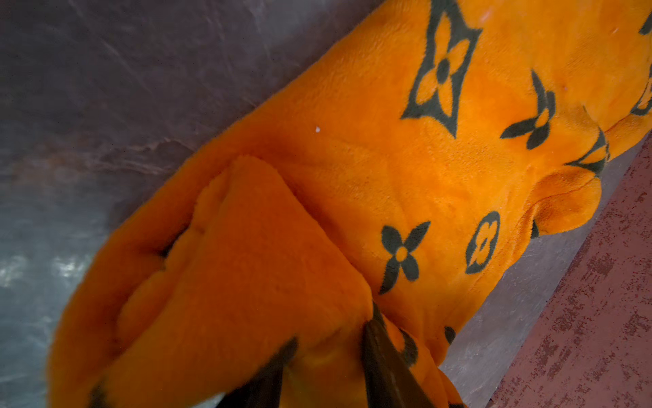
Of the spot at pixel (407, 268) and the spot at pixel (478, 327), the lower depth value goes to the spot at pixel (407, 268).
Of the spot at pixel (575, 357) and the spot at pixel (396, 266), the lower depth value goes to the spot at pixel (396, 266).
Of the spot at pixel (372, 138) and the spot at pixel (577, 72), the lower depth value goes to the spot at pixel (372, 138).
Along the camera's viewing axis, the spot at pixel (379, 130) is 0.098 m out.
